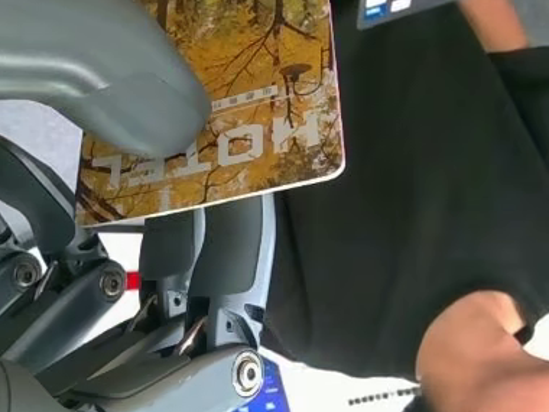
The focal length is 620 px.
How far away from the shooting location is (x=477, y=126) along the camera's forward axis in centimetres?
73.9

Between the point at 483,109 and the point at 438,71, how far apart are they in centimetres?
6.7

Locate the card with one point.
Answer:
(227, 61)

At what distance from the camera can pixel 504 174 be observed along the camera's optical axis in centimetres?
73.0

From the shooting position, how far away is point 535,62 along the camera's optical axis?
820mm

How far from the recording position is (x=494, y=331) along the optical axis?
650mm

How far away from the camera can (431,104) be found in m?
0.743

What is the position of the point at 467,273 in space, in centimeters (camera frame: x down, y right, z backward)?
(7.4, 20.4, -69.0)

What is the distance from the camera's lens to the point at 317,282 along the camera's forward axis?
712 millimetres

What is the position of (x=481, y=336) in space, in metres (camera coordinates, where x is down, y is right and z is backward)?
(0.132, 0.206, -0.647)

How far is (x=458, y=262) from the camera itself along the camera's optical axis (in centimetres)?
69.2

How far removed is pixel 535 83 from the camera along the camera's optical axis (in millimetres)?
810
